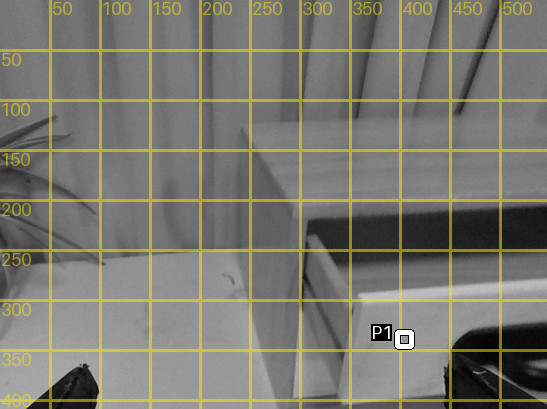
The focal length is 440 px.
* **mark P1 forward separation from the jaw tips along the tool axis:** 10.9cm.
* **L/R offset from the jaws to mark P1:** 9.4cm right.
